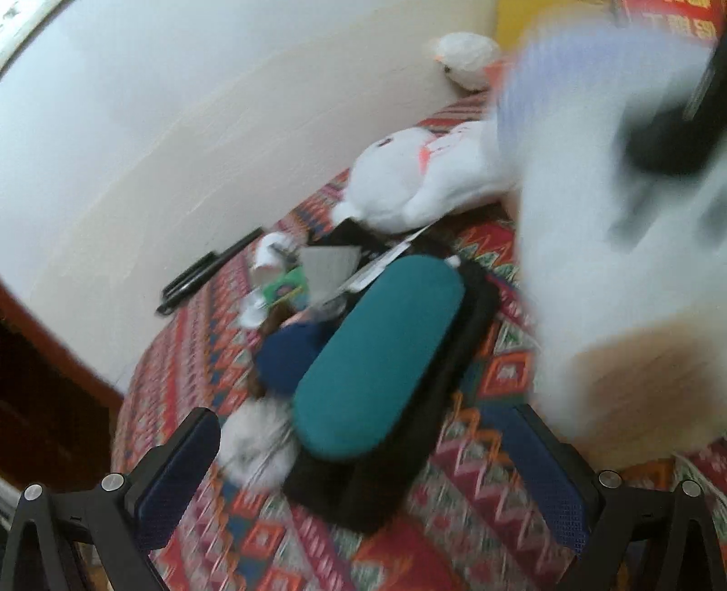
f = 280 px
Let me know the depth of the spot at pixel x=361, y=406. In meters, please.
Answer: 0.188 m
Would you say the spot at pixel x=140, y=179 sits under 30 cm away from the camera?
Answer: no
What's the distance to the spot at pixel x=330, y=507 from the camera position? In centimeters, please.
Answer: 18.3 cm
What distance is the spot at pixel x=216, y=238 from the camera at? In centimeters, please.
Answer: 70.1 cm
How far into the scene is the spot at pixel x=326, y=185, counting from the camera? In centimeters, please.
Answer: 68.8 cm
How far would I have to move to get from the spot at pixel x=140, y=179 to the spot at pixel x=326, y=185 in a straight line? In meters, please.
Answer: 0.442 m
